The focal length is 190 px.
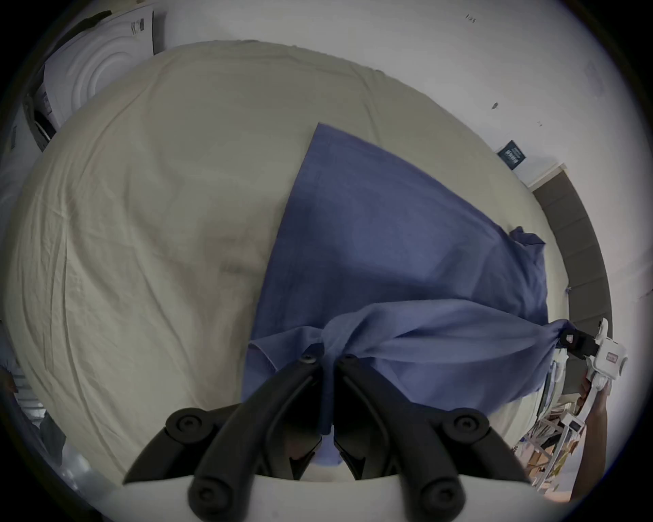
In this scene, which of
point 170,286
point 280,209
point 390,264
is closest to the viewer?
point 170,286

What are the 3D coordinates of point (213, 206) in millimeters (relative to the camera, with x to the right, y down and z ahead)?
(-92, -45, 136)

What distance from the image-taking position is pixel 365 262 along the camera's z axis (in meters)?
0.167

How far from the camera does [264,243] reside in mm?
139

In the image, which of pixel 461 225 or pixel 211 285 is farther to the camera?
pixel 461 225

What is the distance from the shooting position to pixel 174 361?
95mm

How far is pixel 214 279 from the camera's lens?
0.395ft

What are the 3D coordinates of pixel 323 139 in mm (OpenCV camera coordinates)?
(-4, -142, 195)

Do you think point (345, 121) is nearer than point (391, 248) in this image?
No

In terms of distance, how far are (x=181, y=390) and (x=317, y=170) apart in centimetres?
22.2

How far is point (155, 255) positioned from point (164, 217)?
0.033m

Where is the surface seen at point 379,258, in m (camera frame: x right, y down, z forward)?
(0.048, -0.003, 0.173)

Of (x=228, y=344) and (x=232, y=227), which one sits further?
(x=232, y=227)

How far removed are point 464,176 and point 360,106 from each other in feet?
0.772

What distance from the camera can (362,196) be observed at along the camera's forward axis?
0.603 feet

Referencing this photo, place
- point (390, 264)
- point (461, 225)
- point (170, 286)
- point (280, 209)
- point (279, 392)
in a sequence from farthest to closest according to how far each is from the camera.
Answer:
1. point (461, 225)
2. point (390, 264)
3. point (280, 209)
4. point (170, 286)
5. point (279, 392)

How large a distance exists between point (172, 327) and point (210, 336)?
0.030m

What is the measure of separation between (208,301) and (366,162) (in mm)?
210

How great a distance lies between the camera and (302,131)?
0.630ft

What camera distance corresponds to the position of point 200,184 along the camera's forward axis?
0.137 metres

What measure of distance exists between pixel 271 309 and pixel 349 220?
10.1 centimetres

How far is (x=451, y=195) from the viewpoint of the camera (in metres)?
0.236

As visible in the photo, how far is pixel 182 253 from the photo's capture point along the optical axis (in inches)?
4.65
